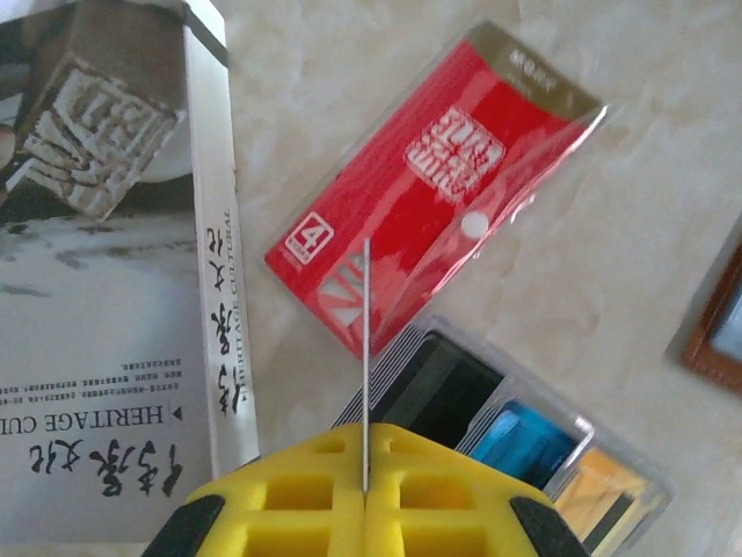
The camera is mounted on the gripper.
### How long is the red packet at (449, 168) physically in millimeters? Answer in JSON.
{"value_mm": 161}

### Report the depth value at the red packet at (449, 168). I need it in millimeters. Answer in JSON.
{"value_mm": 215}

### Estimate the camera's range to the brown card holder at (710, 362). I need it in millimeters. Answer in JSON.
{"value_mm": 185}

